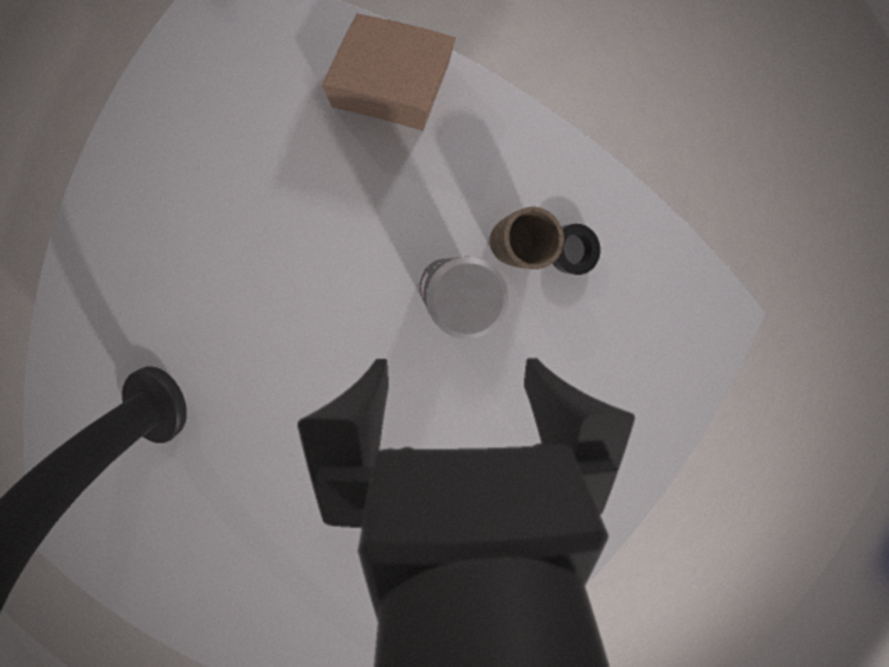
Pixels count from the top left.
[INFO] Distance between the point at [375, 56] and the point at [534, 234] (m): 0.22
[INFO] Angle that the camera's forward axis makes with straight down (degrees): 12
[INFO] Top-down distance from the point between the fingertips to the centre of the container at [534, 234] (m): 0.11
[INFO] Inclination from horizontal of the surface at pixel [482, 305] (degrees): 0
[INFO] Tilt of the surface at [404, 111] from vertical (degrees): 1
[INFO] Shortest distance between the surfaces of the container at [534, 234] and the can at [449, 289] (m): 0.03
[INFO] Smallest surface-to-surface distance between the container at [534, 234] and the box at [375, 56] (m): 0.11
